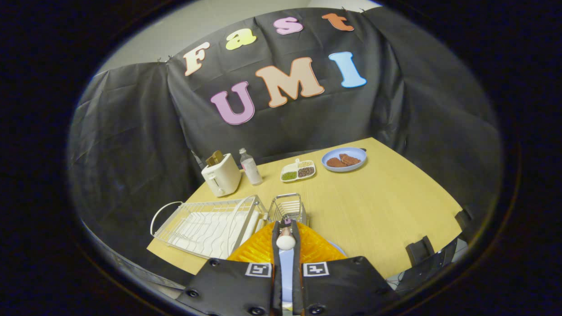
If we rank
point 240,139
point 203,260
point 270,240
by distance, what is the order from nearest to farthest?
1. point 270,240
2. point 203,260
3. point 240,139

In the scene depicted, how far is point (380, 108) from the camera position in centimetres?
73.3

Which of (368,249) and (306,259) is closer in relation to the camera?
(306,259)

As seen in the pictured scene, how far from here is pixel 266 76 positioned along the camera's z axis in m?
0.816

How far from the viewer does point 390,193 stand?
344mm

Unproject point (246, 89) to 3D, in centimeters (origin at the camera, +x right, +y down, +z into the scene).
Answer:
(-23.5, -52.5, 87.1)

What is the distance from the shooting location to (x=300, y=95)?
2.731ft

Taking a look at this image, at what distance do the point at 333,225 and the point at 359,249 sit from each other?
11.1 centimetres

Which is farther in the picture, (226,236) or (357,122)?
(357,122)

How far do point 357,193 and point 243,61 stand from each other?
109.2 cm

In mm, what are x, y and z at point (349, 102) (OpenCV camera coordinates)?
(409, -394, 777)

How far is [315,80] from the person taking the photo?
2.541 ft

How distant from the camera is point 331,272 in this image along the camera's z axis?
4.9 centimetres

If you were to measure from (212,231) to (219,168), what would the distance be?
1.033ft

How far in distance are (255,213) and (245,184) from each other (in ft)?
1.011

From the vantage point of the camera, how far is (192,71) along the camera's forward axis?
2.781 feet

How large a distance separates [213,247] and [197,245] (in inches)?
3.38

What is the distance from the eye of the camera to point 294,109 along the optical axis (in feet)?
2.867

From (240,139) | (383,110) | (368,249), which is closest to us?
(368,249)

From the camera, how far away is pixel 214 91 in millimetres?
906

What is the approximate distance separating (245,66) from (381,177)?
106.1 centimetres

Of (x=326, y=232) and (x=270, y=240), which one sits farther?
(x=326, y=232)

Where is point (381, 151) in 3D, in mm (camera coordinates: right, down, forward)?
(451, -38, 562)
